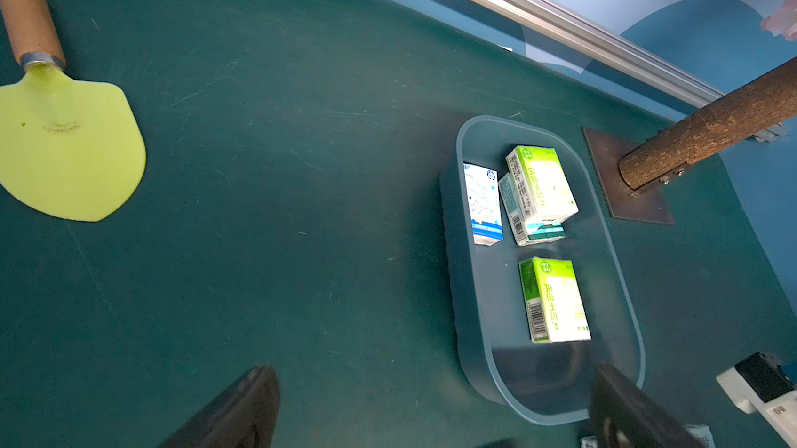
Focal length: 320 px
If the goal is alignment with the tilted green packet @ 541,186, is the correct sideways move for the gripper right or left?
right
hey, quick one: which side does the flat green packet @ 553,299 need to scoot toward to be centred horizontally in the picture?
left
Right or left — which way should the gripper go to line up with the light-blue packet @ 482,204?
right
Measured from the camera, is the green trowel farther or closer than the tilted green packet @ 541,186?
closer
